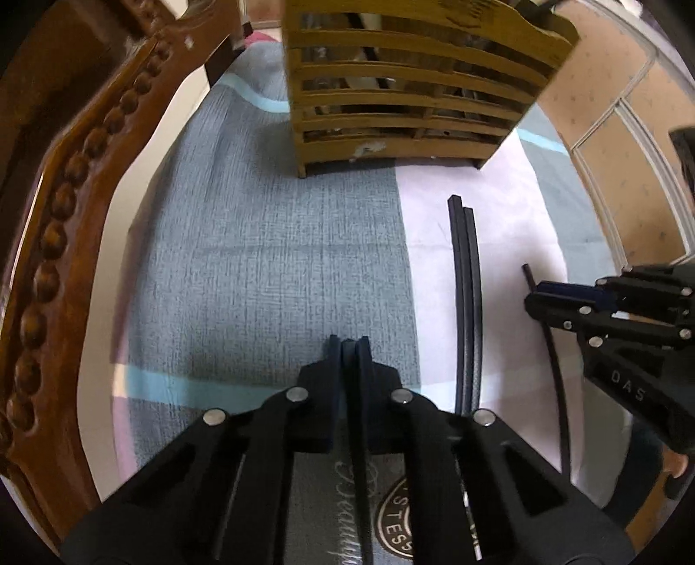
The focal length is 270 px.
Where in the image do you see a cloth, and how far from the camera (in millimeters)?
(269, 270), 140 millimeters

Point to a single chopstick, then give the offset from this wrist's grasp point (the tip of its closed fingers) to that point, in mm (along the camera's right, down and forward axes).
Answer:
(554, 361), offset (140, 23, 3)

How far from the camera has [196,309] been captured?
4.99 inches

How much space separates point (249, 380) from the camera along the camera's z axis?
121 mm

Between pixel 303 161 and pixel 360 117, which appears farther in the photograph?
pixel 303 161

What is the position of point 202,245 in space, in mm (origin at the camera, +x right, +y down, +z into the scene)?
(-83, -17, 137)

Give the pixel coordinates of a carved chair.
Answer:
(65,217)

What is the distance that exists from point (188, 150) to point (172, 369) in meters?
0.133

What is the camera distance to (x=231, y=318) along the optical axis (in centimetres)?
12.9

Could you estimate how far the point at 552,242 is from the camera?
0.533ft

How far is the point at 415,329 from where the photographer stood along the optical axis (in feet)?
0.454

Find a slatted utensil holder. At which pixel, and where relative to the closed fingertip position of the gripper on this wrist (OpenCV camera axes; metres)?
(408, 87), offset (0.031, -0.130, -0.022)

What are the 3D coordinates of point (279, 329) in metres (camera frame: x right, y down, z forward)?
(-0.035, 0.027, 0.131)

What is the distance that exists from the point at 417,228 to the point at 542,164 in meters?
0.160

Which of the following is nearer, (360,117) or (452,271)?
(360,117)

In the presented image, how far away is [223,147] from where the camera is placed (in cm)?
15.1

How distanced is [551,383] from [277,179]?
0.744 ft

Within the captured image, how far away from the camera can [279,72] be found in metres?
0.189

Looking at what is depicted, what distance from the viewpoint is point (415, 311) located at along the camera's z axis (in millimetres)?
141

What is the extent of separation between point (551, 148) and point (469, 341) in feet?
0.751
